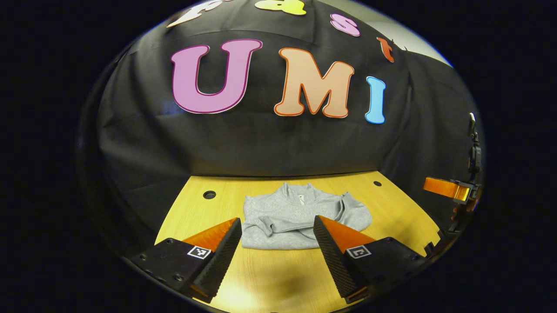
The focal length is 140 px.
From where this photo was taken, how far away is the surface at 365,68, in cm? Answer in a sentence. The surface at 365,68 lies at roughly 38.8 centimetres from the camera.
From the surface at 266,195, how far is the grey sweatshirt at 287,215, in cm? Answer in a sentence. The actual distance between the surface at 266,195 and the grey sweatshirt at 287,215 is close to 11.9 centimetres.
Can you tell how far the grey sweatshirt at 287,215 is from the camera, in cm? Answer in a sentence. From the lens, the grey sweatshirt at 287,215 is about 40.5 centimetres away.
